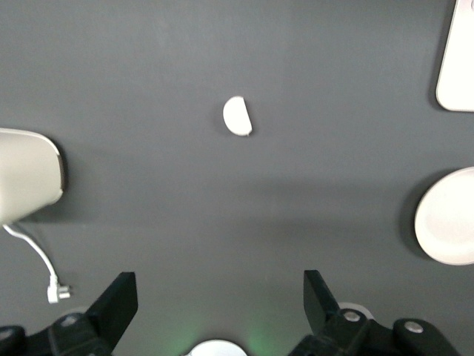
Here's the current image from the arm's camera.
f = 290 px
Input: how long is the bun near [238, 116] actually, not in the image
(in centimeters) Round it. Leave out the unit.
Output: 7
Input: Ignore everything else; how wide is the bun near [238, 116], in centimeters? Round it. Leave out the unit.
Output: 4
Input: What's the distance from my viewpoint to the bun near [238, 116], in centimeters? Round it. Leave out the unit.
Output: 50
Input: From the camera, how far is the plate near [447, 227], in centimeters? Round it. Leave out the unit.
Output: 57
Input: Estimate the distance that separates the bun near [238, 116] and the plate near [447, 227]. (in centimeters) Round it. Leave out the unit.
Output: 47
